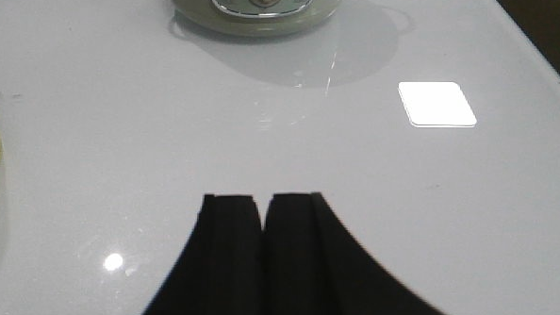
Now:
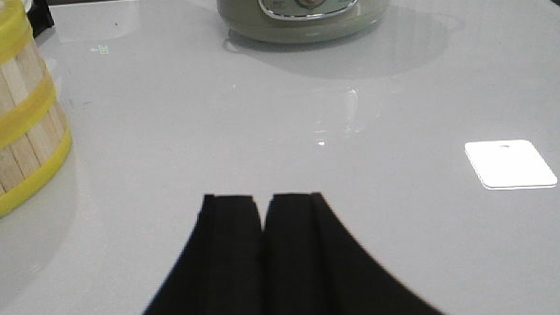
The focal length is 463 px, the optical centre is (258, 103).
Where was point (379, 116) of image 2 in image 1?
[323, 138]
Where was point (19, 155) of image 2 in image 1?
out of view
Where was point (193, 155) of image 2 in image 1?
[134, 175]
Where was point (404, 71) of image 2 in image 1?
[352, 81]
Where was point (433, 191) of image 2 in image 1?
[366, 235]
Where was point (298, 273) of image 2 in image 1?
on the gripper
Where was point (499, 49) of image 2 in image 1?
[443, 61]
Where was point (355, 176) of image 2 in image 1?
hidden
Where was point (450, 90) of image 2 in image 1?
[392, 109]
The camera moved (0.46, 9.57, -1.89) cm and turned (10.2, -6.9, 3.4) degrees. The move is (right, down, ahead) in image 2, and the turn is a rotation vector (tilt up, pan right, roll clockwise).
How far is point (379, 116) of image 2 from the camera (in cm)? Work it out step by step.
Match in image 1: (323, 138)
Lens distortion: small
Corrected for the turn = (323, 138) rotated by (-10.2, 6.9, -3.4) degrees = (389, 219)
Parallax in y = 219 - 116 = 103 px
Pixels from centre = 219 - 103 = 116 px
Depth = (focal length × move down - pixels from centre × move ahead) / parallax = (463 × 9.57 - 116 × (-1.89)) / 103 = (4430.91 - (-219.24)) / 103 = 4650.15 / 103 = 45.1 cm
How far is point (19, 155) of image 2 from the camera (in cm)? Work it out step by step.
Match in image 1: out of view, so can't triangulate
Depth by eye ≈ 38.1 cm
